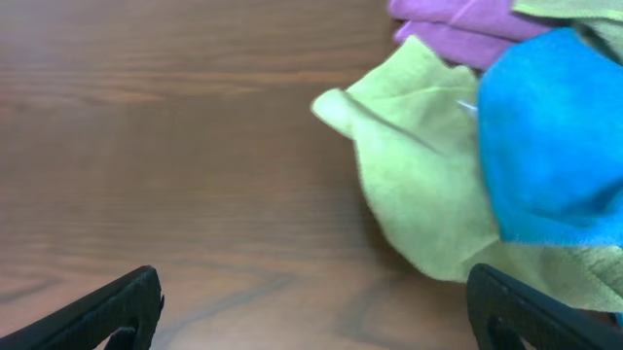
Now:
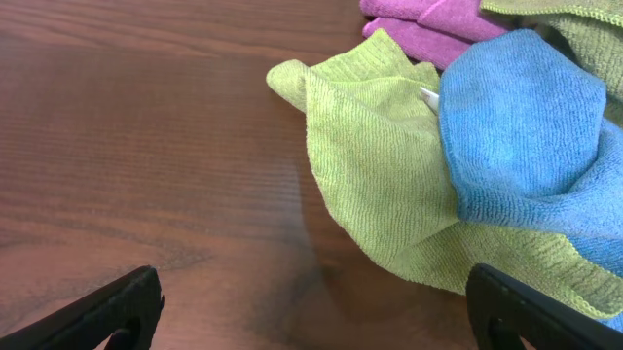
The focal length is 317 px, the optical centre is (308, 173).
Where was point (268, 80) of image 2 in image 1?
[313, 110]
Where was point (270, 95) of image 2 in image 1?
[317, 122]
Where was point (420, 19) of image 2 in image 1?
[451, 22]
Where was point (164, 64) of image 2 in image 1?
[220, 106]
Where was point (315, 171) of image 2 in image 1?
[371, 204]
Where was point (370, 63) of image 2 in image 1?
[406, 74]
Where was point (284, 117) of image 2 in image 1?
[337, 143]
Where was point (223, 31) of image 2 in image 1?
[264, 62]
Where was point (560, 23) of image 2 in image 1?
[598, 26]
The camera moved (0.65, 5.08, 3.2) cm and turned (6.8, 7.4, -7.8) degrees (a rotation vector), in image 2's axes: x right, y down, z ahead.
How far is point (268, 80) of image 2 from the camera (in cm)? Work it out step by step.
Match in image 1: (313, 110)
Lens distortion: small
Without the rotation = (313, 110) rotated by (-6.8, -7.4, 7.8) degrees = (278, 147)
Parallax in y = 147 - 80 = 67 px
Pixels from centre = 147 - 173 = -26 px
Depth = (focal length * move down - pixels from centre * move ahead) / parallax = (317 * 5.08 - (-26) * 3.2) / 67 = (1610.36 - (-83.2)) / 67 = 1693.56 / 67 = 25.3 cm
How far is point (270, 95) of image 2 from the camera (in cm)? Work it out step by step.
Match in image 1: (317, 122)
Lens distortion: small
Without the rotation = (317, 122) rotated by (-6.8, -7.4, 7.8) degrees = (280, 159)
Parallax in y = 159 - 95 = 64 px
Pixels from centre = 159 - 173 = -14 px
Depth = (focal length * move down - pixels from centre * move ahead) / parallax = (317 * 5.08 - (-14) * 3.2) / 64 = (1610.36 - (-44.8)) / 64 = 1655.16 / 64 = 25.9 cm
